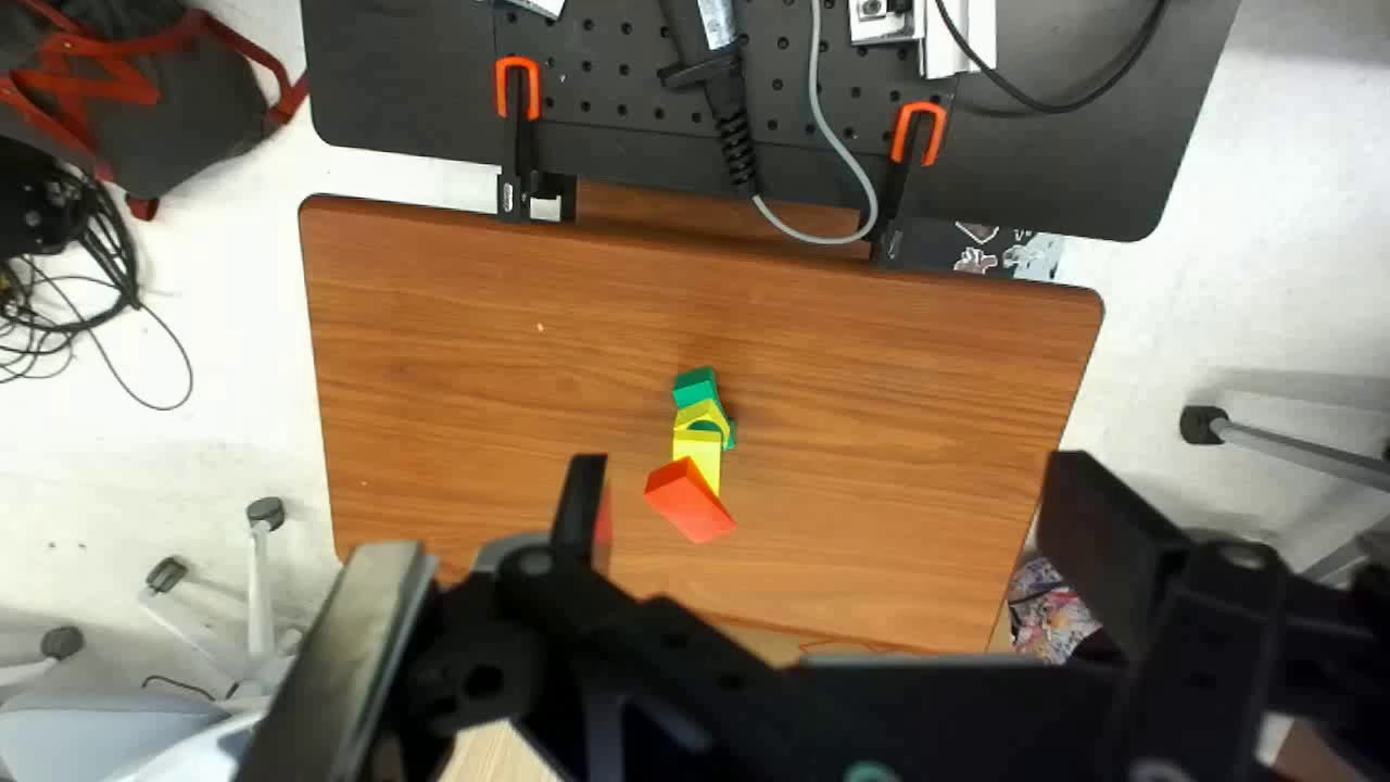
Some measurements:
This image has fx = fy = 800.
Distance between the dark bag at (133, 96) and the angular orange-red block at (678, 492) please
1.141 m
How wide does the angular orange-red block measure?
0.033 m
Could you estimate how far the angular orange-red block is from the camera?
0.474 m
